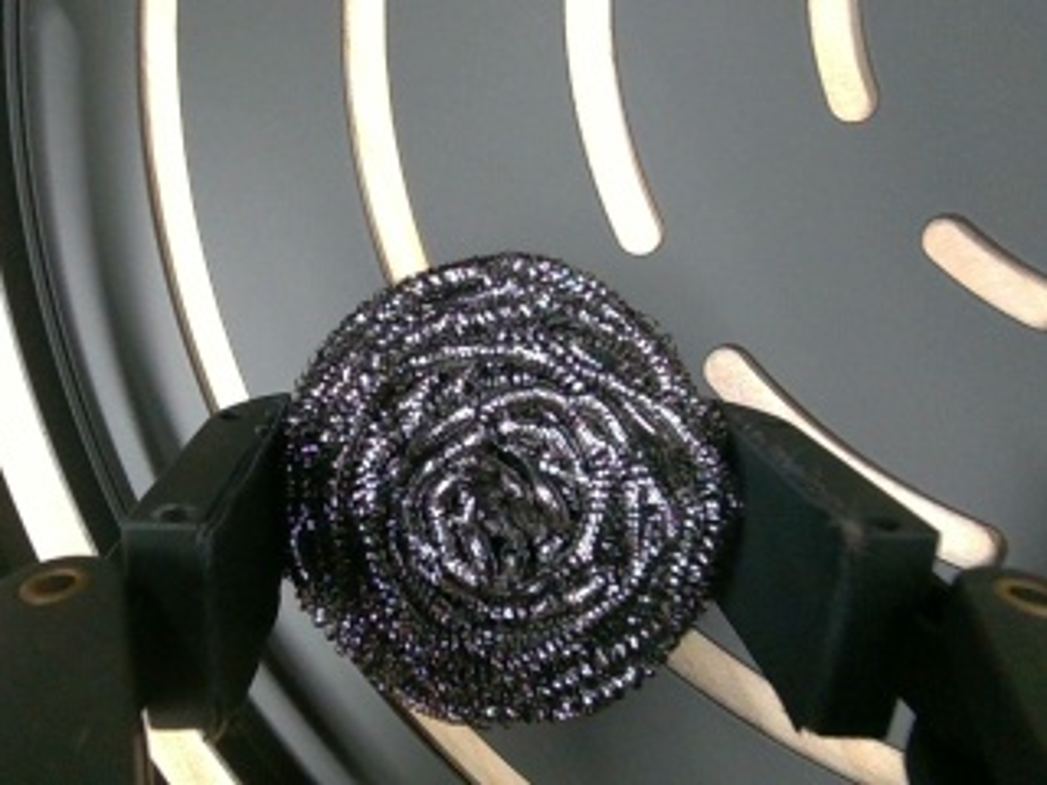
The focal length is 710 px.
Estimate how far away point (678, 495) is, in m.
0.072
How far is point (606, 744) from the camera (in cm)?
12.7
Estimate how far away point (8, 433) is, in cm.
14.3
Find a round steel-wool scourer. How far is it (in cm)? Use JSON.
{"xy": [515, 508], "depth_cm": 7.1}
